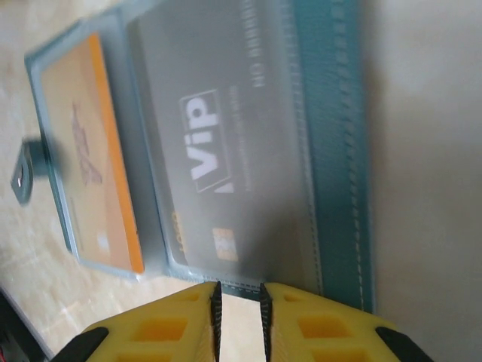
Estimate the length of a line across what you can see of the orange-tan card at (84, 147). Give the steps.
Physical span ≈ 8.8 cm
Endpoints: (66, 50), (107, 266)
Apparent span = √((107 - 66)² + (266 - 50)²) = 220 px
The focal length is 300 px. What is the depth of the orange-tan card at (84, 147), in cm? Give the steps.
Distance from the camera = focal length · physical span / apparent span = 300 · 8.8 / 220 = 12.0 cm
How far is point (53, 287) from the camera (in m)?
0.200
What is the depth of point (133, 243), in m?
0.110
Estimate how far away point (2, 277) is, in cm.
26.2
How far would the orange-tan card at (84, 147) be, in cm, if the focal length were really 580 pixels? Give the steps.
Distance from the camera = focal length · physical span / apparent span = 580 · 8.8 / 220 = 23.2 cm
